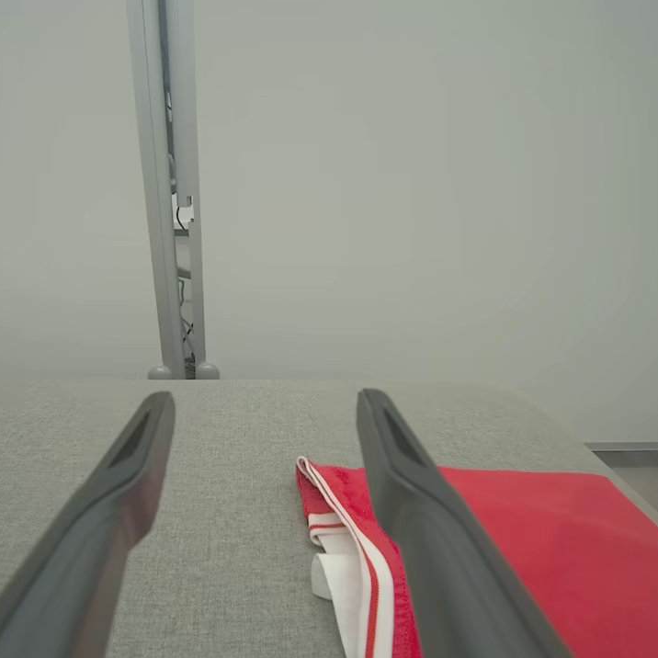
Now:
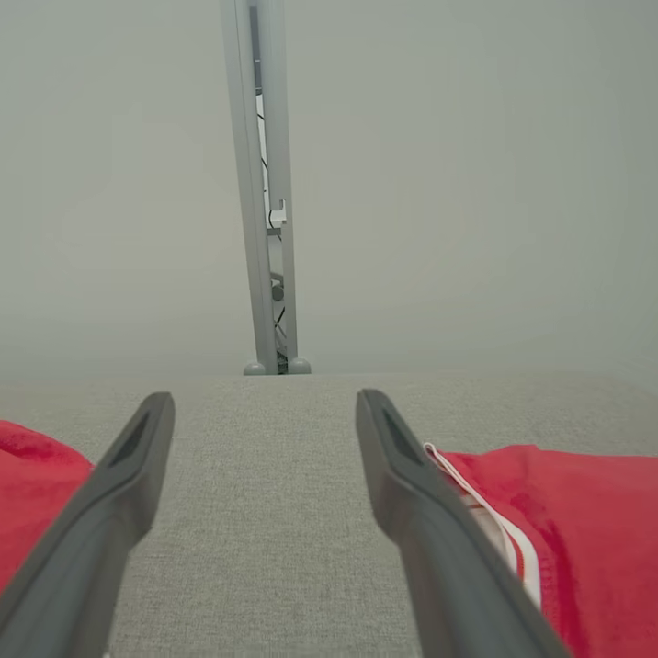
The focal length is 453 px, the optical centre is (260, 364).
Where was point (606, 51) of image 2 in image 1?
[505, 77]
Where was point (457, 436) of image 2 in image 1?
[340, 448]
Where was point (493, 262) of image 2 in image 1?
[398, 274]
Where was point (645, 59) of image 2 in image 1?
[539, 87]
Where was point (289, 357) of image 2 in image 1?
[196, 361]
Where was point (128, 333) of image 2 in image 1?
[19, 330]
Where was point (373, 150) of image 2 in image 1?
[283, 154]
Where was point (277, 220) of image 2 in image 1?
[185, 218]
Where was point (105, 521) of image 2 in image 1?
on the gripper
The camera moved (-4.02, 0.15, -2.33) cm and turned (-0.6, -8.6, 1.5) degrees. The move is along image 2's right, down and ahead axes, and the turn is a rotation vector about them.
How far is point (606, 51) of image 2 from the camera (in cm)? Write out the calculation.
Match in image 1: (505, 77)
Lens distortion: too large to triangulate
Depth by eye ≈ 53.4 cm
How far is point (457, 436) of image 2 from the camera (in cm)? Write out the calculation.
Match in image 1: (340, 448)
Lens distortion: small
Without the rotation = (340, 448) rotated by (0.6, 8.6, -1.5) degrees = (415, 443)
Shift in x = 415 - 457 = -42 px
Pixels from centre = 415 - 260 = 155 px
Depth = (focal length × move right - pixels from centre × move ahead) / shift = (453 × (-4.02) - 155 × (-2.33)) / (-42) = (-1821.06 - (-361.15)) / (-42) = -1459.91 / (-42) = 34.8 cm
